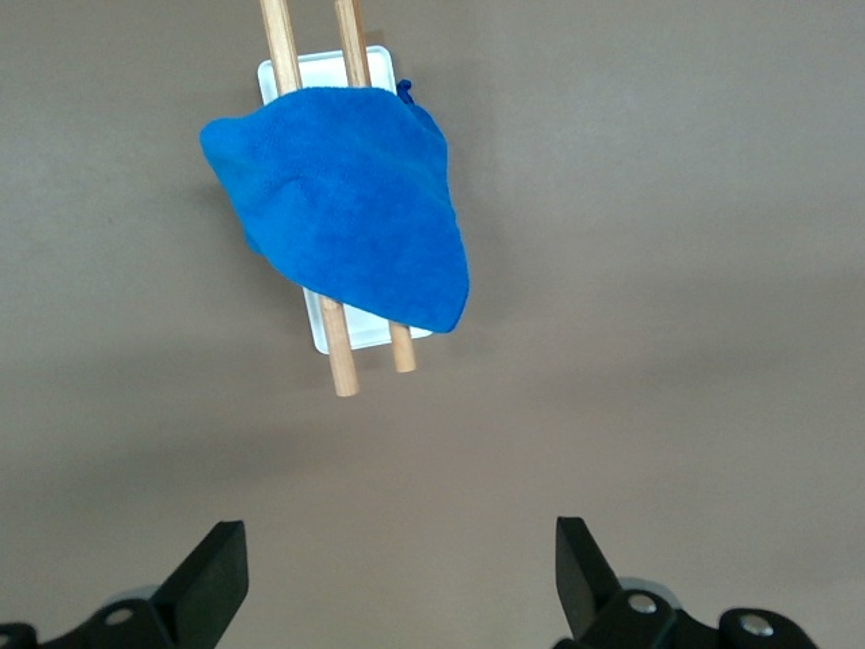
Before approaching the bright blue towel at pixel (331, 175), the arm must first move 4.9cm left and 13.8cm up.
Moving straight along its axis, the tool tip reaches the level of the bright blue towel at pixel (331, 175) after 14.4cm.
